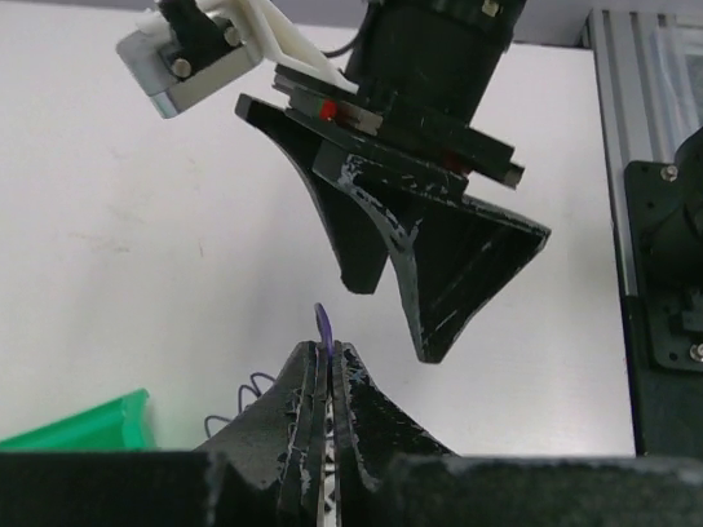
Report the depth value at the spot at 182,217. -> 48.3 centimeters
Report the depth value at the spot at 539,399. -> 41.4 centimeters
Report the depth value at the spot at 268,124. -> 24.8 centimeters
